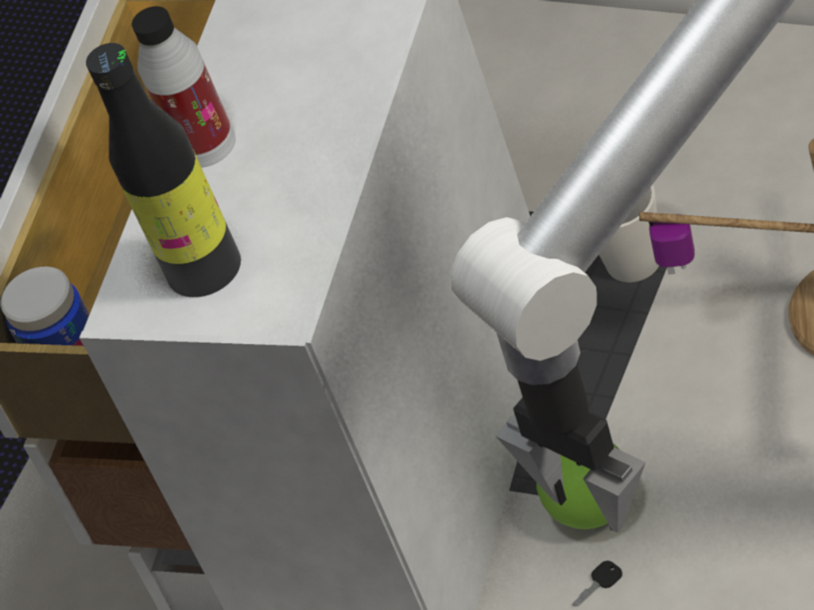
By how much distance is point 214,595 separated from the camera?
8.149ft

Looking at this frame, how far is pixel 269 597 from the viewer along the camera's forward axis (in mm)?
2440

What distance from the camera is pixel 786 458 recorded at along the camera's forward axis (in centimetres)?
253.5

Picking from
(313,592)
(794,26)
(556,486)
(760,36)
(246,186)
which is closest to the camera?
(760,36)

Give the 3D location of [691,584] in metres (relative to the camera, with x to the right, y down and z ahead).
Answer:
(0.245, 0.240, 2.475)

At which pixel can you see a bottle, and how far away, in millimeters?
[163,181], 2107 millimeters

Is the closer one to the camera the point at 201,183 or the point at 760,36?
the point at 760,36

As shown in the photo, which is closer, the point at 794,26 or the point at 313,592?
the point at 313,592

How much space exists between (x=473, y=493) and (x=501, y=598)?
0.320 ft

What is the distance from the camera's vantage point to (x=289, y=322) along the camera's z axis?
85.04 inches

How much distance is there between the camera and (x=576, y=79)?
2911 mm

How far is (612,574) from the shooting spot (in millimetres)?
2498

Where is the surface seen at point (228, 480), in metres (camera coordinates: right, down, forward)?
(-0.143, 0.141, 2.311)

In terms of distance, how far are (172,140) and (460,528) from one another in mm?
530

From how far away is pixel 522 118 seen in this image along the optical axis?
9.495ft

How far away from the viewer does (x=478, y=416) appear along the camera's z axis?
2.505 metres

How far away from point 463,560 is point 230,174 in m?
0.423

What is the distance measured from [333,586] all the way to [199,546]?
0.116 meters
